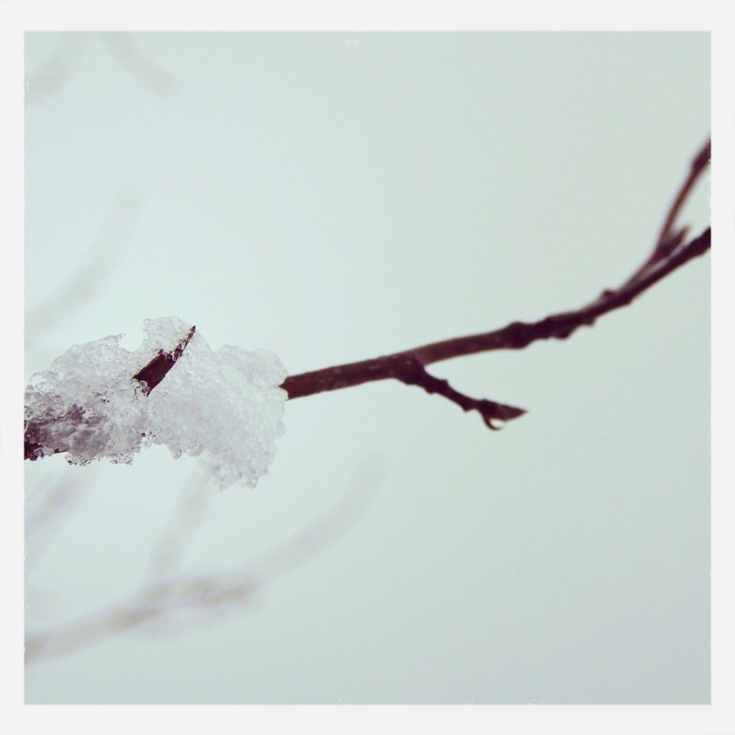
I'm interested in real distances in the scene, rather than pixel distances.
### Quick check: how far is pixel (108, 377) from pixel (72, 428)?
Approximately 0.8 centimetres

### Check: the brown twig at (494, 339) nearer than 20 centimetres to camera?
Yes

### How much distance lies between pixel (224, 386) and the brown twig at (494, 339), point to point?
Approximately 3.7 centimetres

### what is distance of pixel (91, 382) to the camera
Approximately 12.8 centimetres

